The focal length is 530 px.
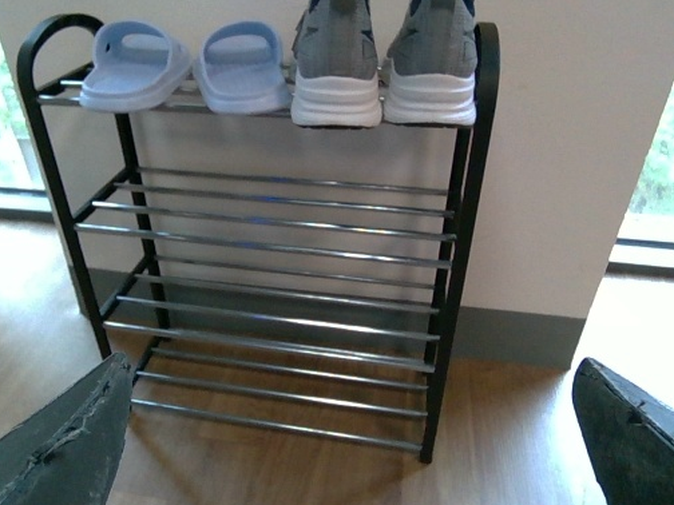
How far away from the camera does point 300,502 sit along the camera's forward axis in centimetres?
72.8

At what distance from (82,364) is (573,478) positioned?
0.854m

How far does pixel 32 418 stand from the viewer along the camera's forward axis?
7.7 centimetres

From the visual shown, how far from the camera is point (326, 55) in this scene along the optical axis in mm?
474

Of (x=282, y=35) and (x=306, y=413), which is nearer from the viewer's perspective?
(x=282, y=35)

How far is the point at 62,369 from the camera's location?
3.169 feet

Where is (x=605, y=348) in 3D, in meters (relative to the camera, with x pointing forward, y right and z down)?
(0.991, 0.488, 0.175)

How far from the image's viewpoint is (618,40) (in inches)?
23.31

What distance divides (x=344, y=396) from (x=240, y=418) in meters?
0.176

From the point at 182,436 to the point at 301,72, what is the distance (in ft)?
1.926

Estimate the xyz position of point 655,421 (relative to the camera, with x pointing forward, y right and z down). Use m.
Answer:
(0.082, 0.048, 0.025)

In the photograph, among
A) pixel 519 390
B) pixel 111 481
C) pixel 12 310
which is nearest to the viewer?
pixel 111 481

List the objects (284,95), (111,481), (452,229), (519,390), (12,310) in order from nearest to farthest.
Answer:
(111,481)
(284,95)
(452,229)
(519,390)
(12,310)

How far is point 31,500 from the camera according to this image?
0.217ft

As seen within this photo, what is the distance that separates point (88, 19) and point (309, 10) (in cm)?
29.3

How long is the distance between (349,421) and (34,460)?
2.691 feet

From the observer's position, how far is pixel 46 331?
41.53 inches

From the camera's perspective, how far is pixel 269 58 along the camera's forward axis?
22.42 inches

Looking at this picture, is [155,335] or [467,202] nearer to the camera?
[467,202]

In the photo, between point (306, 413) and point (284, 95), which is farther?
point (306, 413)

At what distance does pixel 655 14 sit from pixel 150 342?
0.867m

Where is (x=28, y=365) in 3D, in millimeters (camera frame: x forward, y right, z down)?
(976, -585, 215)

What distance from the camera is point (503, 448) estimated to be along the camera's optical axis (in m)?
0.818
